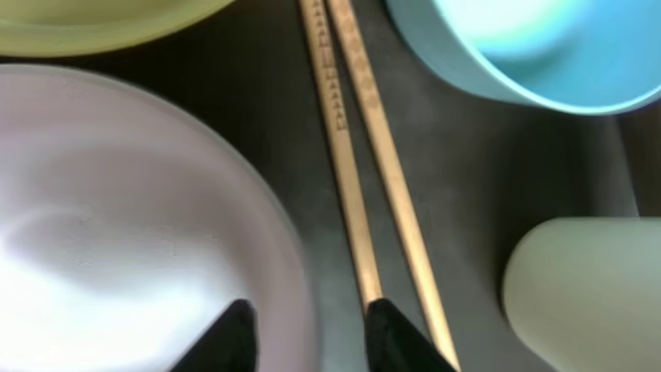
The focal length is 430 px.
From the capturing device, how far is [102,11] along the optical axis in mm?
133

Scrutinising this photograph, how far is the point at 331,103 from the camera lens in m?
0.15

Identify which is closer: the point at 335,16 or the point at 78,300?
the point at 78,300

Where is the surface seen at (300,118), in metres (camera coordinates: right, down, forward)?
(-0.011, -0.025, 0.154)

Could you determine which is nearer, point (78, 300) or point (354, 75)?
point (78, 300)

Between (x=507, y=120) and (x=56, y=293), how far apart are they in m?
0.17

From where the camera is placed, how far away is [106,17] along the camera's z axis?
13.3cm

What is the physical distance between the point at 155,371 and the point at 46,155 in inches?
2.90

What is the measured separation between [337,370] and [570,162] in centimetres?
13.2

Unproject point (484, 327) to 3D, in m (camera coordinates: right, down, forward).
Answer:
(0.063, 0.058, 0.182)

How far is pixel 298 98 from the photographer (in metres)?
0.15

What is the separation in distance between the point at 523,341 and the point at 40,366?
0.17 metres

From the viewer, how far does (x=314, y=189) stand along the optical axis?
15.7 cm

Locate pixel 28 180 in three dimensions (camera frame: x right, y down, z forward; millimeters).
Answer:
(-84, -2, 114)

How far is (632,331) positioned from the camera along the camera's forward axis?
0.12m

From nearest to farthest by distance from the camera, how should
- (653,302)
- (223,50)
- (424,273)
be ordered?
1. (653,302)
2. (223,50)
3. (424,273)

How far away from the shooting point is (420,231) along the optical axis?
16.7 cm

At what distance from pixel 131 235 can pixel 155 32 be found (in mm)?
61

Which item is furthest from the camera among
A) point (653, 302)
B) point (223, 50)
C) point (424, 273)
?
point (424, 273)

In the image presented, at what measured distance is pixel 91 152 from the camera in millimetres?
115

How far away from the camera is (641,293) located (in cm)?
12.1

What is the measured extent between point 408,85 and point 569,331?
0.329 feet
